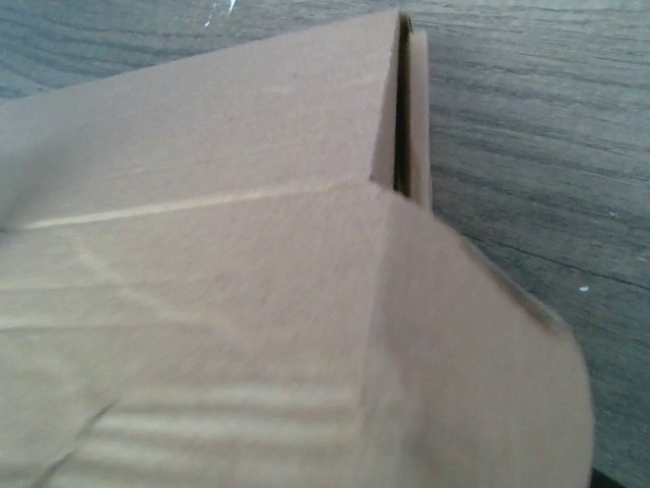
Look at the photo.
Operator: Please determine how far apart point [516, 245] and point [490, 174] are. Give it in inches. A rough figure will do.
Robot: 1 in
Operator: Point [490, 174] and point [100, 21]: which is further from the camera?
A) point [100, 21]
B) point [490, 174]
Robot: A) point [100, 21]
Operator: Judging from the image, how far is point [100, 21] from point [600, 443]?
A) 13 in
B) 26 in
C) 108 in
D) 53 in
Robot: A) 13 in
Operator: Depth to point [596, 41], please.
A) 6 in
B) 4 in
C) 8 in
D) 12 in
Robot: A) 6 in
